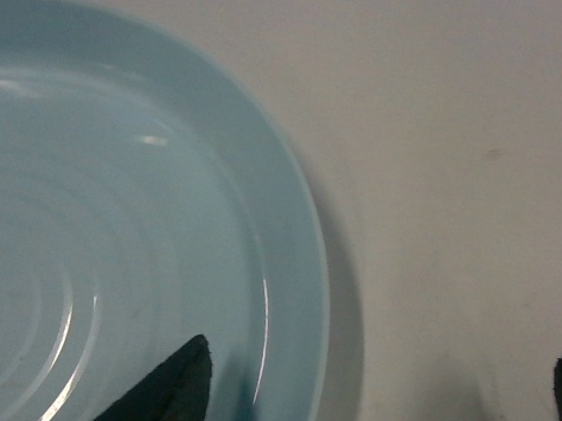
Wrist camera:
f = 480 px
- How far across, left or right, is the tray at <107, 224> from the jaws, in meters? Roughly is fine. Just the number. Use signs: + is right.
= -0.07
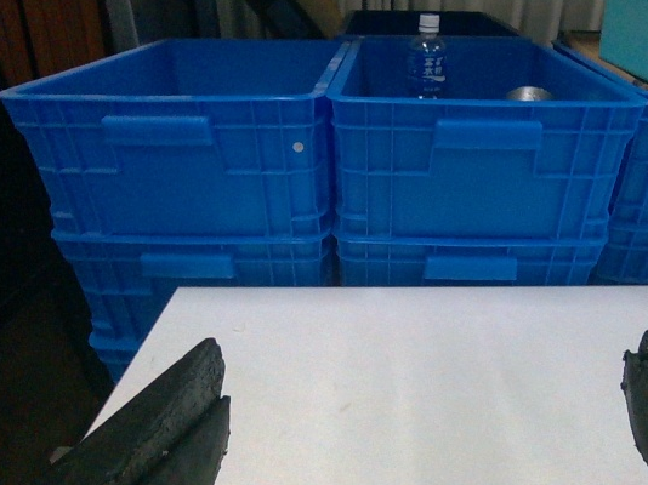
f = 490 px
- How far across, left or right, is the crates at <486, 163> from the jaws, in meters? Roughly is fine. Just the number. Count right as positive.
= 0.10
